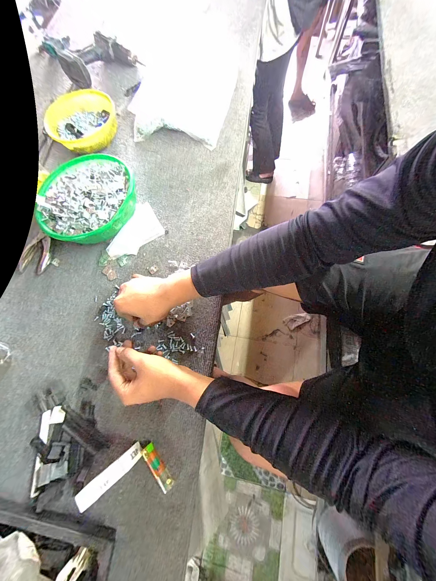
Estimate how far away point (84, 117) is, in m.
0.534
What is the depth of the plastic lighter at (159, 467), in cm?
36.2
